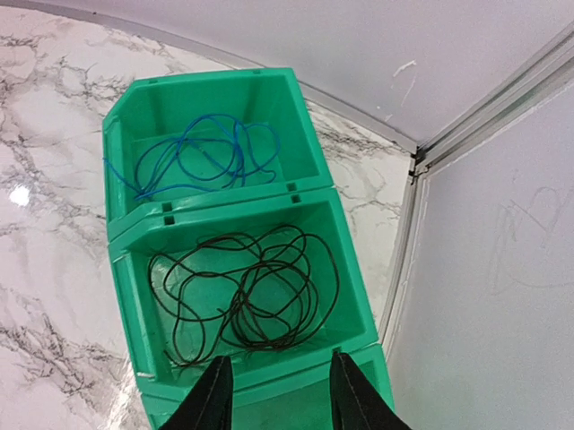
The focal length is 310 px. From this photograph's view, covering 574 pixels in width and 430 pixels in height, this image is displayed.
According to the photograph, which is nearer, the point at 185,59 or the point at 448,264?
the point at 448,264

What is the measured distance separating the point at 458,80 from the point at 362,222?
0.644 feet

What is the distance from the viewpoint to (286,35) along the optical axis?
1.034 ft

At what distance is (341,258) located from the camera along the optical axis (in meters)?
0.22

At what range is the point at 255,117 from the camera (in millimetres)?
307

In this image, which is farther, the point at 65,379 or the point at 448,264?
the point at 448,264

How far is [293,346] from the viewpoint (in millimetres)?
223

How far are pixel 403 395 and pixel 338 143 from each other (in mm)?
291

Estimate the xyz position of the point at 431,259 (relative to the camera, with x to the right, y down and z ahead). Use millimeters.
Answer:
(183, 56, 339)

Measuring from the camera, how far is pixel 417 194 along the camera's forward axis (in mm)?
412

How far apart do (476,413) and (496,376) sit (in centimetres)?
3.4

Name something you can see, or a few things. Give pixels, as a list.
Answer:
- black cable [248, 294]
- blue cable [199, 155]

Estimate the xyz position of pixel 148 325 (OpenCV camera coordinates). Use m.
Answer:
(-0.097, 0.084, 0.205)

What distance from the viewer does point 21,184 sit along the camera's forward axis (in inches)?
9.49

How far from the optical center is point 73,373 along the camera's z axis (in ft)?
0.68

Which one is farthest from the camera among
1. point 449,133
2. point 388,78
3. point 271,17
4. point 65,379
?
point 449,133

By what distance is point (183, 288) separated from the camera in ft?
0.83

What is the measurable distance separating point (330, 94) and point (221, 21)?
0.536 ft
